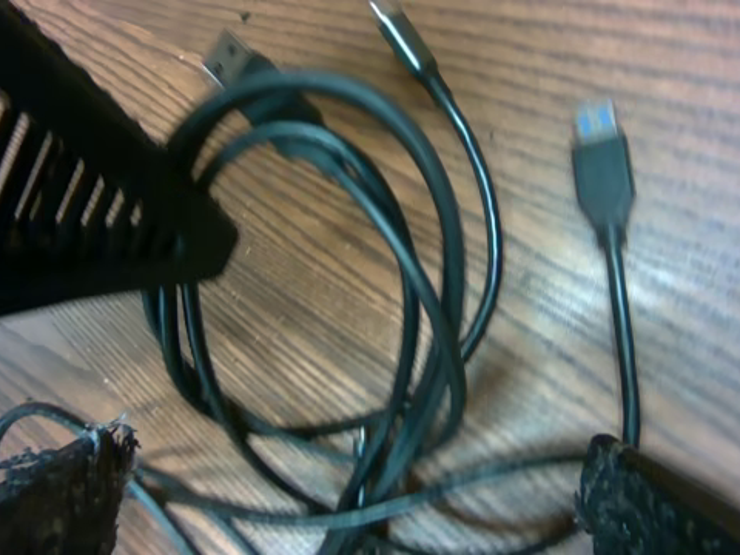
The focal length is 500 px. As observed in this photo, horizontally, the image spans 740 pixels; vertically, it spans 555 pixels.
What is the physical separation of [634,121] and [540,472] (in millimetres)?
116

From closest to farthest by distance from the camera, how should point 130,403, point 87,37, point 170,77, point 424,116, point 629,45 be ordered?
point 629,45
point 424,116
point 130,403
point 170,77
point 87,37

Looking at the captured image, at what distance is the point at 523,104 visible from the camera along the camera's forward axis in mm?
177

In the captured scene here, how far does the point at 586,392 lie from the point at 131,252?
0.442 feet

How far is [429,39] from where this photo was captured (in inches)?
7.75

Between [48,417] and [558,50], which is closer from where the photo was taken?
[558,50]

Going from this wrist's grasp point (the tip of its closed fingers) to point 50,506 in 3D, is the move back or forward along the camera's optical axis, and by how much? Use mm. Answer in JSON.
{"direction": "back", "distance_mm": 26}

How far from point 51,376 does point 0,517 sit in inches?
9.32

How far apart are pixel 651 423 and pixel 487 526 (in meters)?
0.060

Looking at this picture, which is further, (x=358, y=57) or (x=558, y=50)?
(x=358, y=57)

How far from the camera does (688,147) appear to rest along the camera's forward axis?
154mm

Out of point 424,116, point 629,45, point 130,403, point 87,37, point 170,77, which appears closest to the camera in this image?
point 629,45

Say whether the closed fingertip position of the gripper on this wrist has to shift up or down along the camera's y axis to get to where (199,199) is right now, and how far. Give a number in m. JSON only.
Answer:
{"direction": "up", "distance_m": 0.052}

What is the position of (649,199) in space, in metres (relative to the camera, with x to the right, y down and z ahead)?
(0.087, -0.024, 0.156)

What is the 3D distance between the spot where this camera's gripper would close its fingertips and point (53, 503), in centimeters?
5.0

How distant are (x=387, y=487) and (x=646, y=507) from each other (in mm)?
109

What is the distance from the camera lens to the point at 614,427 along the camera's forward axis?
151 millimetres

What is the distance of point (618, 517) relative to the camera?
3.26 inches

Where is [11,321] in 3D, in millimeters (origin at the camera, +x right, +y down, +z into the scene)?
(-207, 25, 283)

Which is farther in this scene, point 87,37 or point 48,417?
point 87,37

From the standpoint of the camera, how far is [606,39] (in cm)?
16.9

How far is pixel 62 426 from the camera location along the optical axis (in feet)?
0.827

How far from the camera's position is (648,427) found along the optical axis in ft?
0.484

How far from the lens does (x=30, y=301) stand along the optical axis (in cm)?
9.6

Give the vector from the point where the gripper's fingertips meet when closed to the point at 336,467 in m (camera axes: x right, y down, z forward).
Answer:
(-0.011, 0.037, 0.091)

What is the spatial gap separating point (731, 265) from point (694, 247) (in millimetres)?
11

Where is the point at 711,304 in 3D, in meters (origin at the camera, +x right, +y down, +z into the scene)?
(0.099, 0.008, 0.146)
